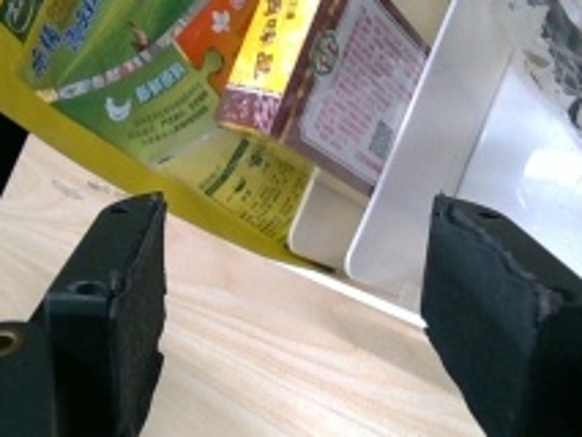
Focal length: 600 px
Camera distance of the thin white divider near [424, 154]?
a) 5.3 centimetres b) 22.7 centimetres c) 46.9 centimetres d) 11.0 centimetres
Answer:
b
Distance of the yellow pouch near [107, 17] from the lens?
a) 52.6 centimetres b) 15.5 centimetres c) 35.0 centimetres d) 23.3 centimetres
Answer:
b
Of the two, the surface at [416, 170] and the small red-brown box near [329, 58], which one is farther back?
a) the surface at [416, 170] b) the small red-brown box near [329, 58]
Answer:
a
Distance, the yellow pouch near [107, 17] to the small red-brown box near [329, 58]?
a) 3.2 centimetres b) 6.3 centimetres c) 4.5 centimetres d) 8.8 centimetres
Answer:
b
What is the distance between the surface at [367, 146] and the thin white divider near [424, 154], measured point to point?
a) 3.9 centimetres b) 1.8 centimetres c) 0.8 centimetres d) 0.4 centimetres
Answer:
a
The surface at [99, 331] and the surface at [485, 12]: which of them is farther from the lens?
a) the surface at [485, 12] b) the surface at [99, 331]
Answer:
a
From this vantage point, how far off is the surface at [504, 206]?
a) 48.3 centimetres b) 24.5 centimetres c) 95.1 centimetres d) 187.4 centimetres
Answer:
b
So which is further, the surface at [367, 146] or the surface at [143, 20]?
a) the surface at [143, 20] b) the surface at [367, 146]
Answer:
b
